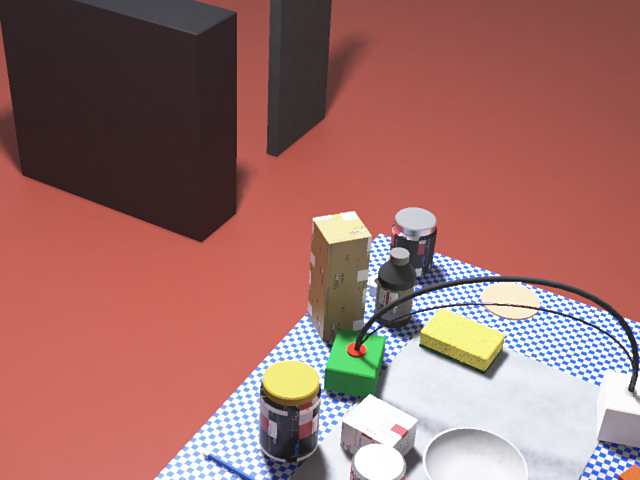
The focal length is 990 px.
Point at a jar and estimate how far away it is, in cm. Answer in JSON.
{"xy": [289, 411], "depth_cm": 127.5}
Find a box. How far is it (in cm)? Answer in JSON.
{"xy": [338, 274], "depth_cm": 147.9}
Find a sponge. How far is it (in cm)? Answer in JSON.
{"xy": [462, 340], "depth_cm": 151.4}
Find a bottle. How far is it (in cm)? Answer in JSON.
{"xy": [394, 287], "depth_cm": 153.7}
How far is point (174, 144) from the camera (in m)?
2.80
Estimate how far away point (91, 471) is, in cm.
220.8
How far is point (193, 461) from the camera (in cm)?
133.3
